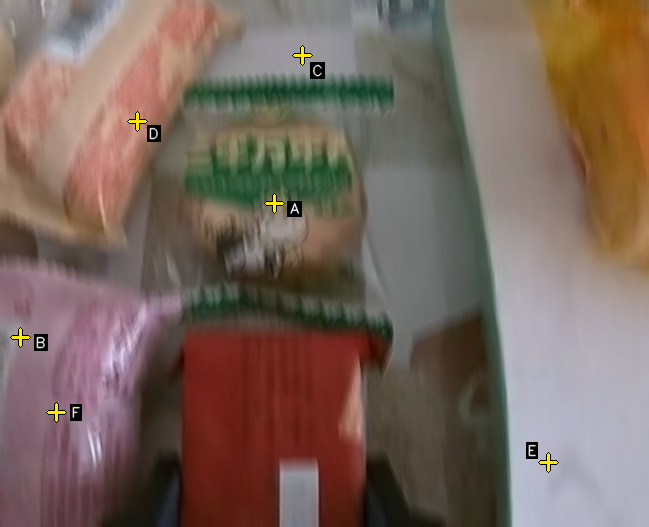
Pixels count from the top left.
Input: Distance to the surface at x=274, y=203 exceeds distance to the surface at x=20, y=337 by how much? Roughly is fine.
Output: The gap is 1 in.
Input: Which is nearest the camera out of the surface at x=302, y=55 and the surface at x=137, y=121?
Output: It looks like the surface at x=137, y=121 is nearer.
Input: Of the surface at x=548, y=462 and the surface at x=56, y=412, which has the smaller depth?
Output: It's the surface at x=56, y=412.
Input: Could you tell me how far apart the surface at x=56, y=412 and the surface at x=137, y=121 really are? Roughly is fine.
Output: I'd say 3 in.
